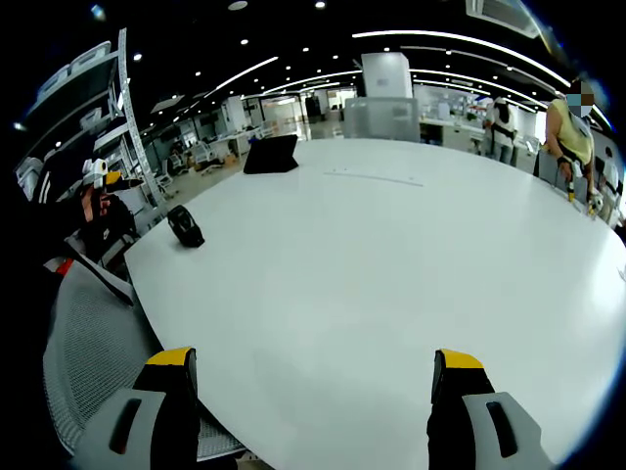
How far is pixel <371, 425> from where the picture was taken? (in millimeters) 127 mm.
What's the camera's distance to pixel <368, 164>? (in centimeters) 58.6 cm.
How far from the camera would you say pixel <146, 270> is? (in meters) 0.358 m.
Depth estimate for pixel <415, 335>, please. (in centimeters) 18.6 cm.
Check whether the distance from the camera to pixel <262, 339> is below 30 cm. Yes.
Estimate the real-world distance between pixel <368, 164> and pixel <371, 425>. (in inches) 24.8 in.
